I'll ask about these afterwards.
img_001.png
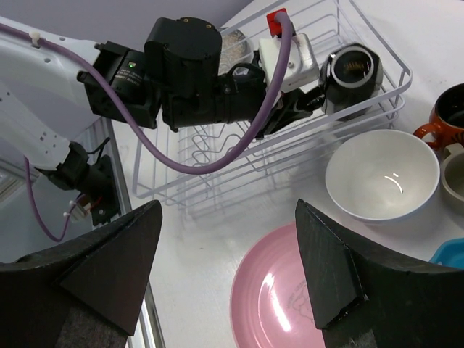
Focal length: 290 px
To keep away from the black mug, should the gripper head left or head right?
left

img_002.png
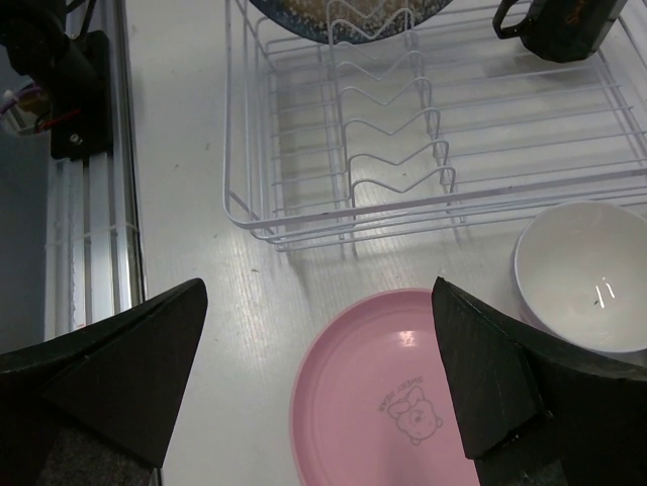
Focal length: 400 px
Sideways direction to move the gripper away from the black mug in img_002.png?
left

